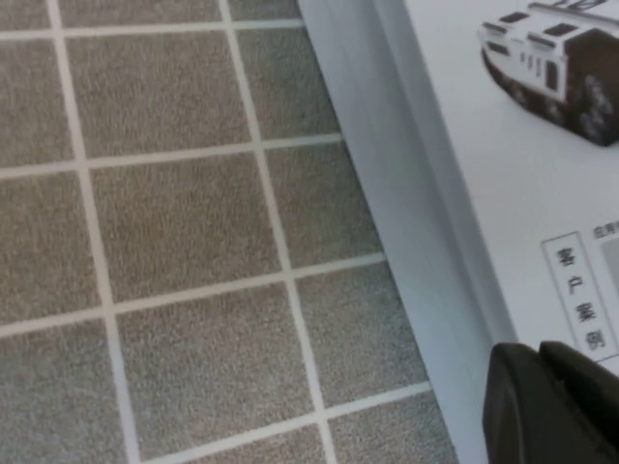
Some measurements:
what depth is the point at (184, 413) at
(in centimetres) 17.5cm
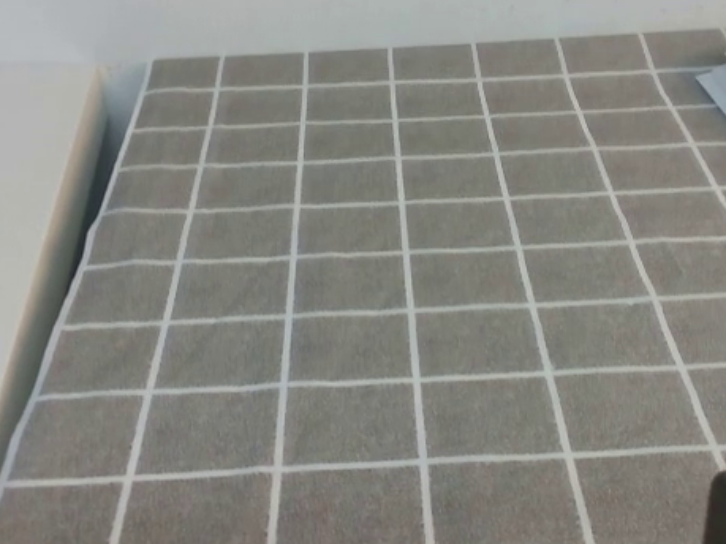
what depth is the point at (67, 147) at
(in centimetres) 49.7cm
